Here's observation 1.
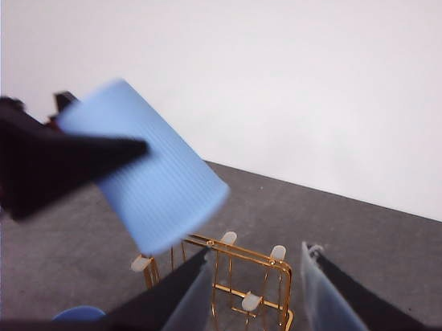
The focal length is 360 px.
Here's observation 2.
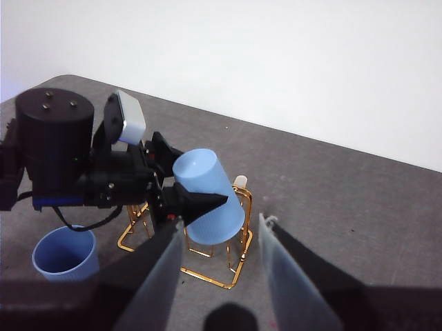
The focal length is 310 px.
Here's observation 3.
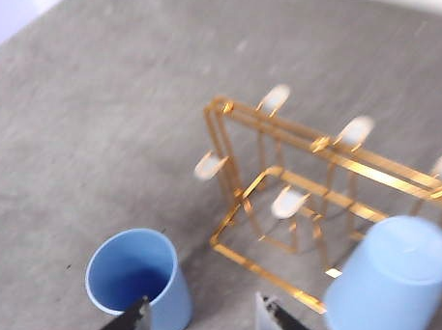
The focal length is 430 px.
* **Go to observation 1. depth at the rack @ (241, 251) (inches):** 18.9
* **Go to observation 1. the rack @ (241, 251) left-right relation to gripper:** left
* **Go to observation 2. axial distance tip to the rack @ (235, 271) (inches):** 12.7
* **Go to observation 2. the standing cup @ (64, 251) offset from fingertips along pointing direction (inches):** 11.4
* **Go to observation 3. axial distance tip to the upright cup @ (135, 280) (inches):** 10.9
